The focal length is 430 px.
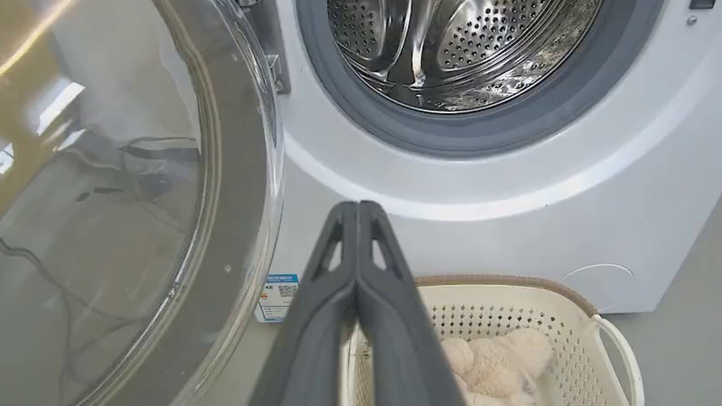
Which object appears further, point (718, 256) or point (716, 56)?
point (718, 256)

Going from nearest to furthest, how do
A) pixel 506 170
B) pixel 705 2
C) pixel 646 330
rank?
1. pixel 705 2
2. pixel 506 170
3. pixel 646 330

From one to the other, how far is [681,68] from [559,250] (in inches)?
9.96

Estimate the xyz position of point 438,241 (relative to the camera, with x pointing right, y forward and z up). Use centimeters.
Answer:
(10.1, 56.1, -5.0)

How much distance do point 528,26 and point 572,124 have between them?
337 mm

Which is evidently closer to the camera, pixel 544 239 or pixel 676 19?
pixel 676 19

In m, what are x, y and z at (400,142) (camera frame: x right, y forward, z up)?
(0.046, 0.493, 0.068)

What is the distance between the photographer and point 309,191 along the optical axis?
51.5 centimetres

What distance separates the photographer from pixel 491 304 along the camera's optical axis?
0.58 metres

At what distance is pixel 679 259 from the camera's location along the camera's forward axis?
57.1 centimetres

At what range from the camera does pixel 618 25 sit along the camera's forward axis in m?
0.41

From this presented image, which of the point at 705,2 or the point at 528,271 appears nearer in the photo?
the point at 705,2

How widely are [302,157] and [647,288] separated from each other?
0.52 metres

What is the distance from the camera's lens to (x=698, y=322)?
660 millimetres

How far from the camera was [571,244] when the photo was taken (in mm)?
557

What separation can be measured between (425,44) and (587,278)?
0.49 metres

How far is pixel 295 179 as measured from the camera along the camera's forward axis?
0.50 meters

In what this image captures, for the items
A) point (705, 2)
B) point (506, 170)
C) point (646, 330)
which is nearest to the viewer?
point (705, 2)

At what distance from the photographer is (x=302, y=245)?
0.56m

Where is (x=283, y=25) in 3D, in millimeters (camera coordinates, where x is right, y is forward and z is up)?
(-75, 415, 173)

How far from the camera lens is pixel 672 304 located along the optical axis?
0.69 metres

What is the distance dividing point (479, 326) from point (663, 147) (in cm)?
31.7

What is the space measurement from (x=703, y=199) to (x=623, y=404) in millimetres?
264
